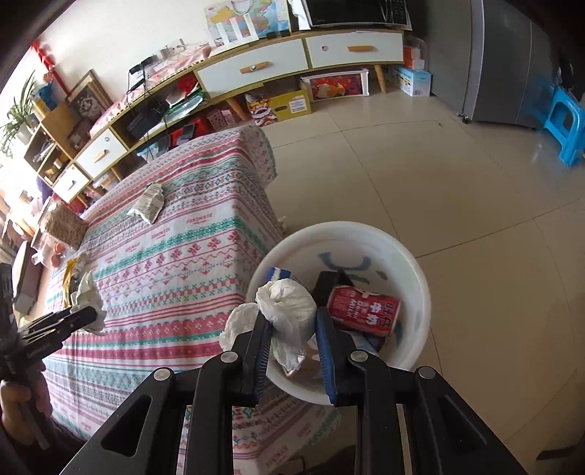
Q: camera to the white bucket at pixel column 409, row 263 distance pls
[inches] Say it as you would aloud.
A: eight inches
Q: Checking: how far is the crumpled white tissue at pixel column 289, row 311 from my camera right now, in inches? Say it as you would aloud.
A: four inches
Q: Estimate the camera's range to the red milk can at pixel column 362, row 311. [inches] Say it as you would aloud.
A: ten inches
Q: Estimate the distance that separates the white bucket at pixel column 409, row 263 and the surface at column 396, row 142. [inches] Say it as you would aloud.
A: twenty-eight inches
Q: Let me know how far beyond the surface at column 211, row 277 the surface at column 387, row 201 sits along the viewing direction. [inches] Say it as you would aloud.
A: fourteen inches
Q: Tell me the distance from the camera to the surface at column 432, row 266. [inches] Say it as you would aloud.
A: nineteen inches
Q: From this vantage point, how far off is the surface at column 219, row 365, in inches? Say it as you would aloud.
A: three inches
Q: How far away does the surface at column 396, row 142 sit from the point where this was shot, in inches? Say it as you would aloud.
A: twenty-eight inches
